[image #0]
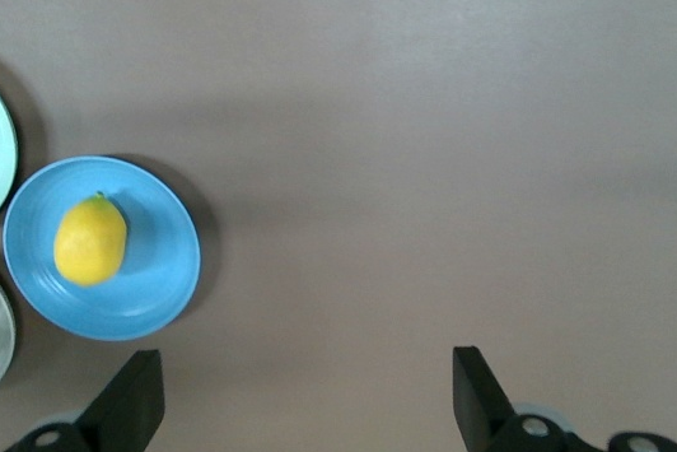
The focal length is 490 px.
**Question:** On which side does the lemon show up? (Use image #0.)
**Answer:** Left

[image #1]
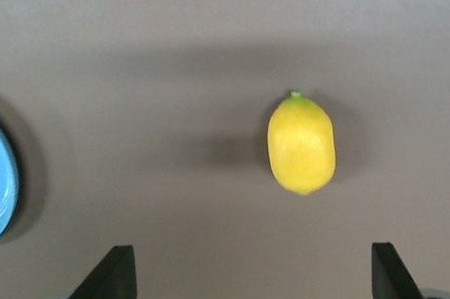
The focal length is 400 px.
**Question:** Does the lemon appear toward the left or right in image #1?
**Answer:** Right

